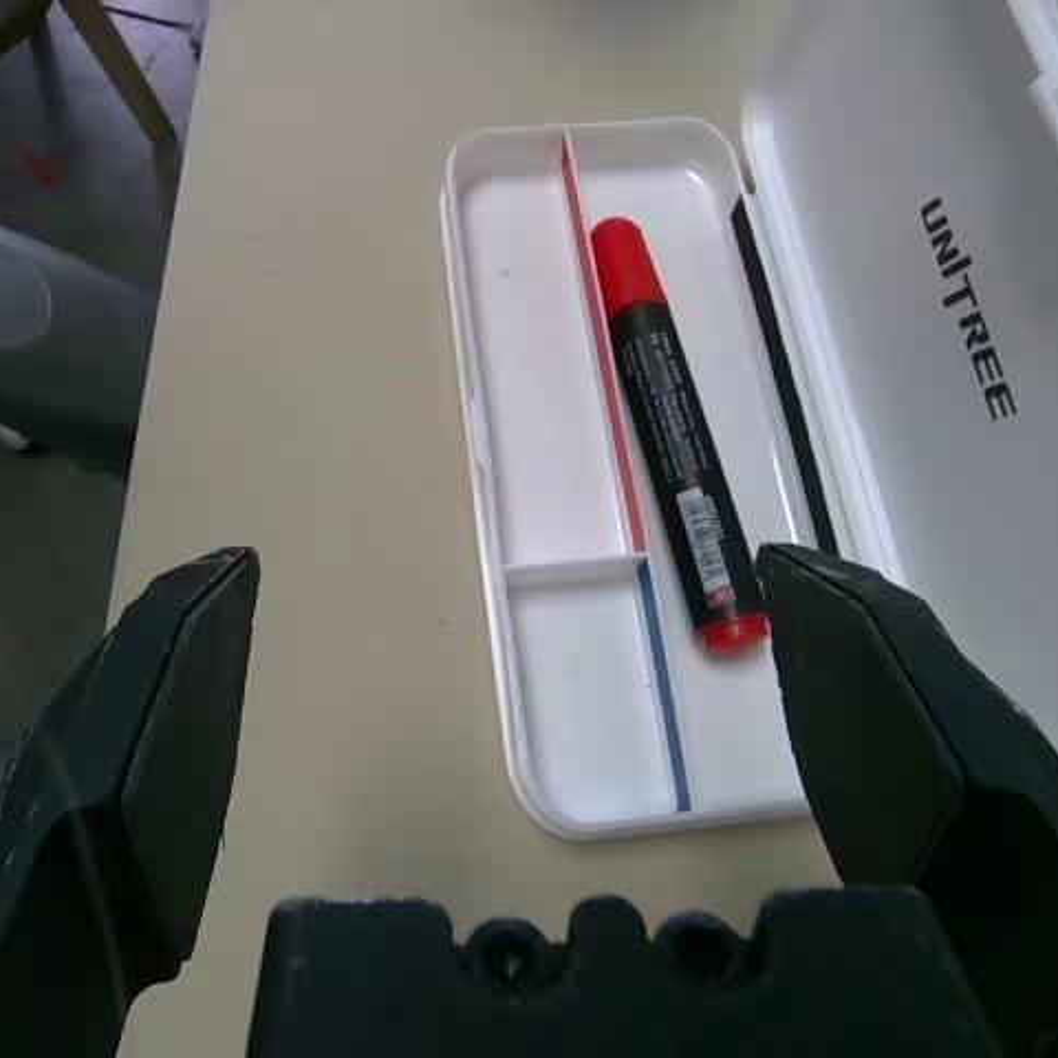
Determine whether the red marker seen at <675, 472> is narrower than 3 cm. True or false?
True.
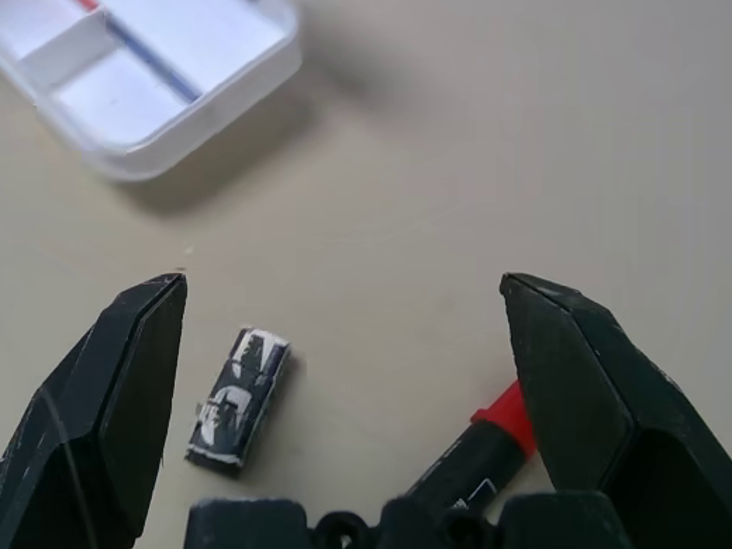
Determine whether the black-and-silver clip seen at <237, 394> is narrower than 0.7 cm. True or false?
False.
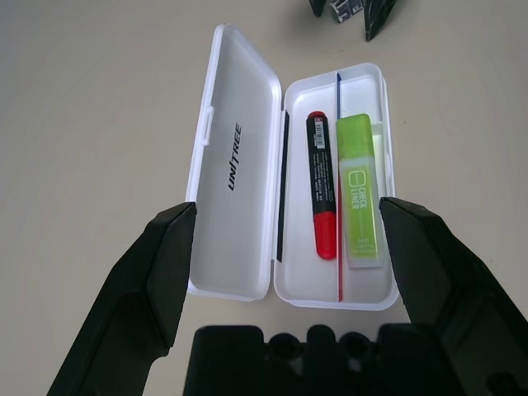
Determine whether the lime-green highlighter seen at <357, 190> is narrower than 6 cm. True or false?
True.
